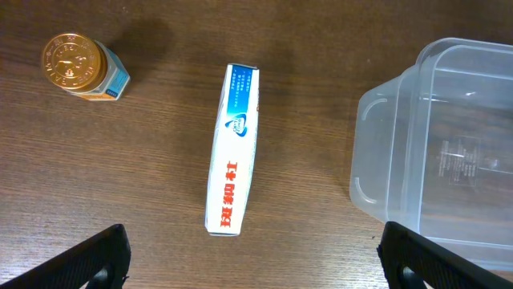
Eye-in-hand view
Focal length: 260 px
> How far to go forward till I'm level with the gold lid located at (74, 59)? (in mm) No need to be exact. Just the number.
111
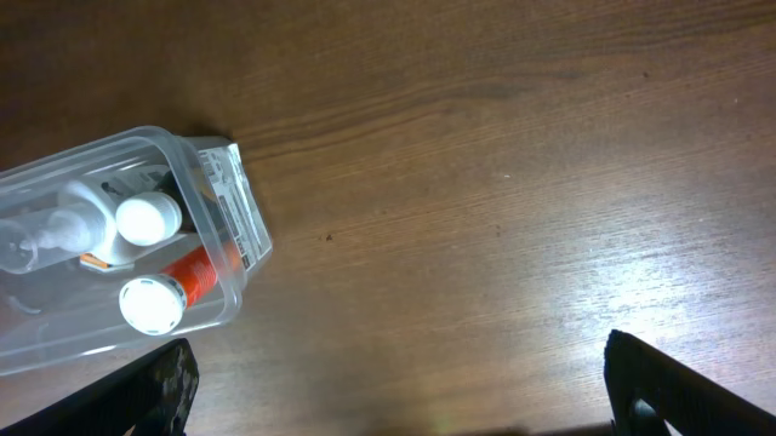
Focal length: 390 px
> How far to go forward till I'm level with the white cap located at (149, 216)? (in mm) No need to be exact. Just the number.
129
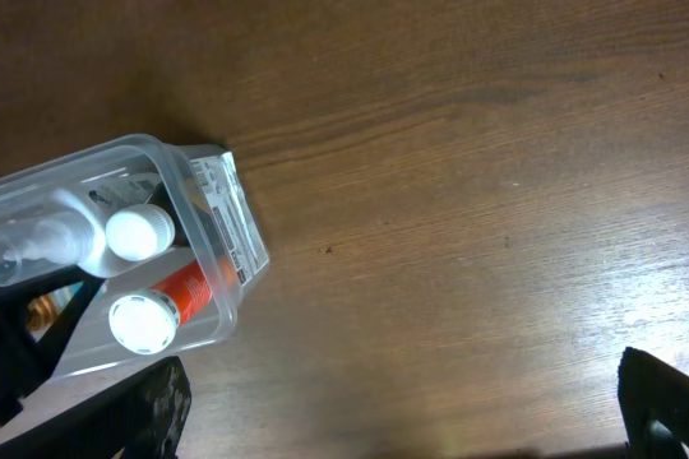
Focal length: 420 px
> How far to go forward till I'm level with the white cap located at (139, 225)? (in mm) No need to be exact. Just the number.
130
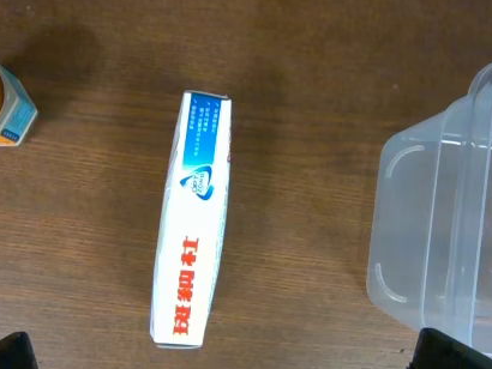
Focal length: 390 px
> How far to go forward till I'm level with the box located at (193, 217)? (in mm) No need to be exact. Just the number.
96
